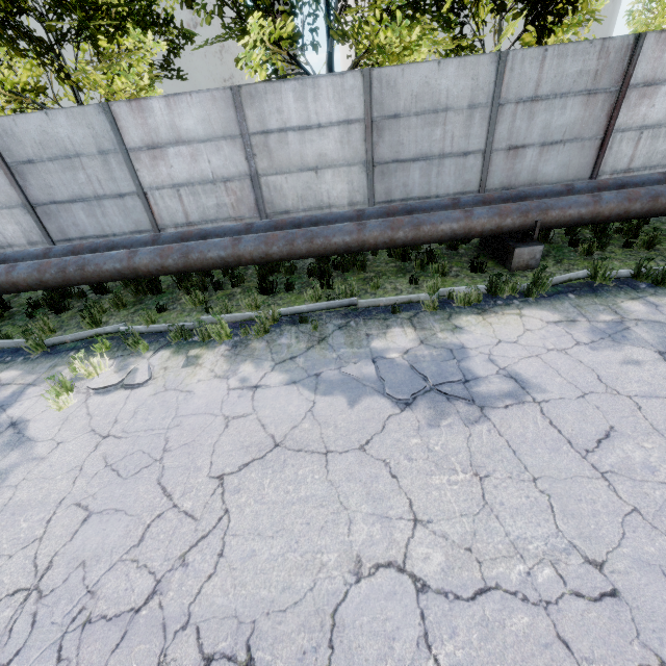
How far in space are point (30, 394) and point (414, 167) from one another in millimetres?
9041

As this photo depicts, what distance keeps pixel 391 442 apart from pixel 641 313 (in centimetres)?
470

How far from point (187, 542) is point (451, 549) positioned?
7.85 ft

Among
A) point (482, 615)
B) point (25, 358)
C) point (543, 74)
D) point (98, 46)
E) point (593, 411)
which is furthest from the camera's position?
point (98, 46)

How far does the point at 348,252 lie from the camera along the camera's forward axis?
649cm

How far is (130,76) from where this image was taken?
12.0m

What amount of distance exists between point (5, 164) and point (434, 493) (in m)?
11.4

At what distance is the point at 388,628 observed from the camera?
8.13 ft

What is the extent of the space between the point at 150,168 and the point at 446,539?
376 inches

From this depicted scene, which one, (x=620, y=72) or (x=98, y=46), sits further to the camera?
(x=98, y=46)

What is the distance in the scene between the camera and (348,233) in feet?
20.6

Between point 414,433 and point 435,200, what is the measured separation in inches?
208

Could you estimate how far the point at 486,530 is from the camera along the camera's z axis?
9.67ft

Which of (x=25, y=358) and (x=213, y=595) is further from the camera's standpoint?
(x=25, y=358)

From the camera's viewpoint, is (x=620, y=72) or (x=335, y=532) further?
(x=620, y=72)

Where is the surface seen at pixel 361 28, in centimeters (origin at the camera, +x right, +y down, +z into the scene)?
(66, -700, 766)

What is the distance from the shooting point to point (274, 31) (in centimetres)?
816

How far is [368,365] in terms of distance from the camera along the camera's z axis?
15.8ft

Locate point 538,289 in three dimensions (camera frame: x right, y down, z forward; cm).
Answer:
(376, -79, 609)

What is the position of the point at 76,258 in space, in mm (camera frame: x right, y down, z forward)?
(-4956, -1438, 6434)

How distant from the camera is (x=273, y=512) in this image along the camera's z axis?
10.8ft

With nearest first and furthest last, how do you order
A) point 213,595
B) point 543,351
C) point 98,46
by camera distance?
point 213,595 < point 543,351 < point 98,46

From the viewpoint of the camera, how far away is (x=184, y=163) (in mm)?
8117
